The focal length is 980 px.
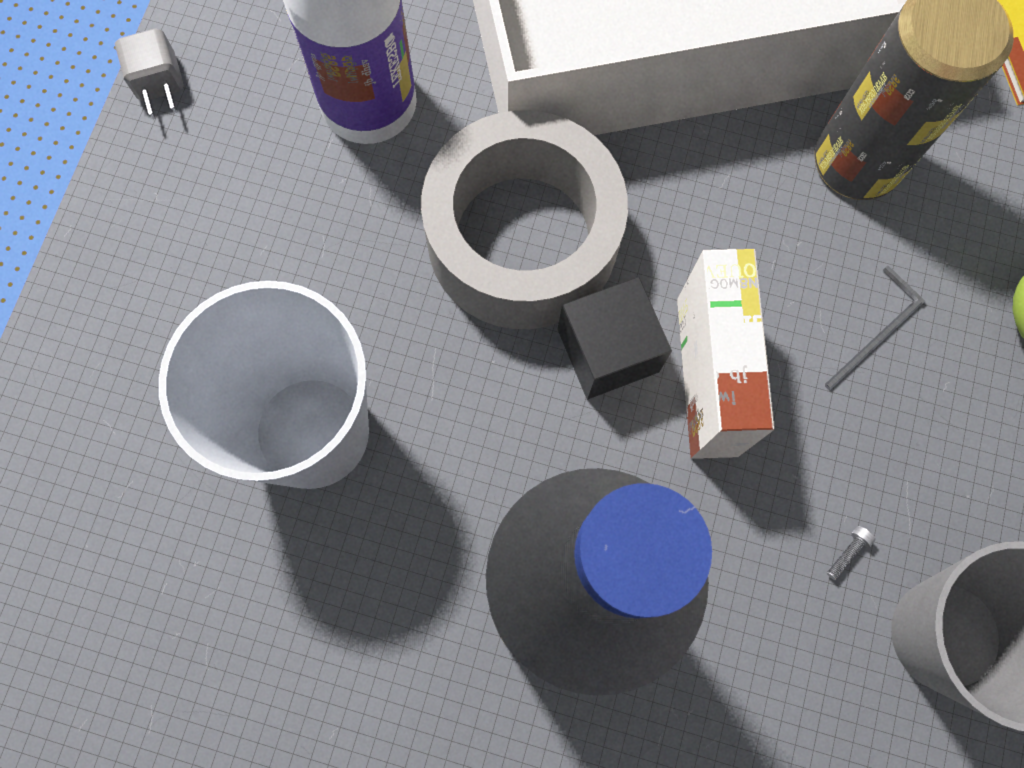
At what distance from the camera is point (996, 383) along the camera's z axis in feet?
1.791

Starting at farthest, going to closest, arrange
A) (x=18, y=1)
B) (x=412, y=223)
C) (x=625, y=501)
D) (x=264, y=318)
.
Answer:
(x=18, y=1), (x=412, y=223), (x=264, y=318), (x=625, y=501)

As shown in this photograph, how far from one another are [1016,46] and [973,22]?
6.73 inches

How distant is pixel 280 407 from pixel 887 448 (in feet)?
1.089

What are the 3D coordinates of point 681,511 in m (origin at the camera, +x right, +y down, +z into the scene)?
(0.039, 0.029, 0.224)

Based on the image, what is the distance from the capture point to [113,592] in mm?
512

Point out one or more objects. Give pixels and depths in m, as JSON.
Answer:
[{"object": "box", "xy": [724, 355], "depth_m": 0.471}]

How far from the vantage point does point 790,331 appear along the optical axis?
0.552 meters

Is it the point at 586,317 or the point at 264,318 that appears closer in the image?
the point at 264,318

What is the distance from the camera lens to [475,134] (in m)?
0.527

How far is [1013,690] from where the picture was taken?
1.552 ft

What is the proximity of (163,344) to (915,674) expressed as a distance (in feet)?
1.423

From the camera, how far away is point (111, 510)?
20.56 inches

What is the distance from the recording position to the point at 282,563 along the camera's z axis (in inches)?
20.33

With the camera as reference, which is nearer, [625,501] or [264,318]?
[625,501]

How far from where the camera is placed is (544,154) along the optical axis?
54.1 cm

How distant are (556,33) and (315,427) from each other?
0.279 m

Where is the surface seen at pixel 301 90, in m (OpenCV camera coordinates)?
(-0.126, -0.176, 0.586)
